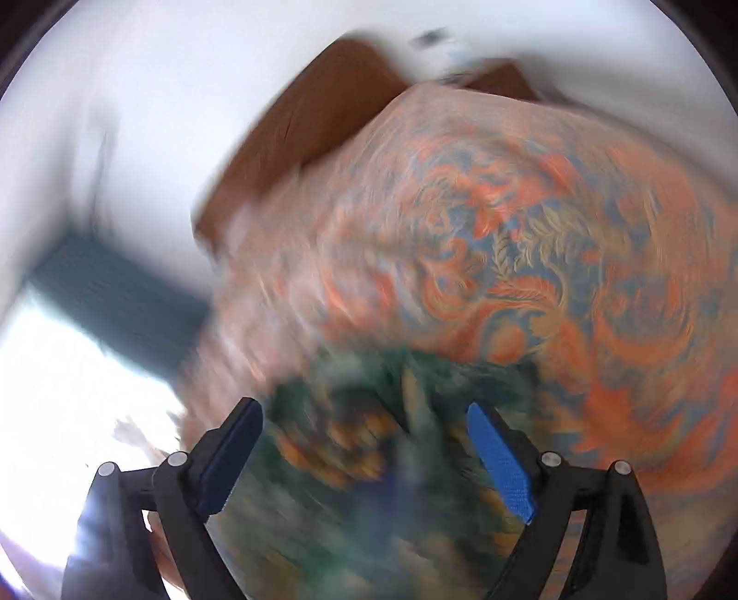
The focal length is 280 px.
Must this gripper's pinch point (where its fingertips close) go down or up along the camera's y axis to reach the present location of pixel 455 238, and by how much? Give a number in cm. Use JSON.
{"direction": "up", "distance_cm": 13.1}

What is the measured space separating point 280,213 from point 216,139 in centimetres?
81.7

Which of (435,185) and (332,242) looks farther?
(332,242)

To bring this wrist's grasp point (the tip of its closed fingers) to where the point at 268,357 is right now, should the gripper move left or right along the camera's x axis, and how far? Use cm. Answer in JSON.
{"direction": "left", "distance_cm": 20.7}

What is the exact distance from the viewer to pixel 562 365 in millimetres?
170

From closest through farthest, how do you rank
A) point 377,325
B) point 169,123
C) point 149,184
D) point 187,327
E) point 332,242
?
point 377,325 < point 332,242 < point 169,123 < point 149,184 < point 187,327

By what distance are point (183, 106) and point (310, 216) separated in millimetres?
1386

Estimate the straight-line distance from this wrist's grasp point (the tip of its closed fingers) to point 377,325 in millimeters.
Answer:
224

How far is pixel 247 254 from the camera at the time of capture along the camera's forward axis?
1447 millimetres

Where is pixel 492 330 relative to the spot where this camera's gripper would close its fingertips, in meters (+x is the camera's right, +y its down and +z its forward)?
(0.112, -0.026, 0.102)

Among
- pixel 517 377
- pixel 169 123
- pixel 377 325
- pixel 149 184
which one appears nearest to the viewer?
pixel 517 377

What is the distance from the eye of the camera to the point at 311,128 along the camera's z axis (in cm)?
132.5

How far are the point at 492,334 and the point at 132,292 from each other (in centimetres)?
261.6

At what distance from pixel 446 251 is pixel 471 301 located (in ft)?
0.28

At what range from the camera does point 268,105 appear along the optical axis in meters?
1.25

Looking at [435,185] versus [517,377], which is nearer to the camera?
[517,377]

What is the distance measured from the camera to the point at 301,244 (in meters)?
0.89

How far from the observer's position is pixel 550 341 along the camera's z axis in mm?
186

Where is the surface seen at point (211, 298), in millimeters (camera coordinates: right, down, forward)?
(-1449, -179, 2415)

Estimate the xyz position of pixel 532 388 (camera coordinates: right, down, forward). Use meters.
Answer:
(0.128, 0.054, 0.183)

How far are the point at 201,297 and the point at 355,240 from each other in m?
2.40

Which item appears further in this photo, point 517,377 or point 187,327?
point 187,327

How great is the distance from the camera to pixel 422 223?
385 millimetres

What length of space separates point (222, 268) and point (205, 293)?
396mm

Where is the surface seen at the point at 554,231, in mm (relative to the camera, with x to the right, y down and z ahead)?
(176, -79, 211)

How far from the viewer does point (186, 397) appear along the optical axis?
3.556 ft

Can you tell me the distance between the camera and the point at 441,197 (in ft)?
1.25
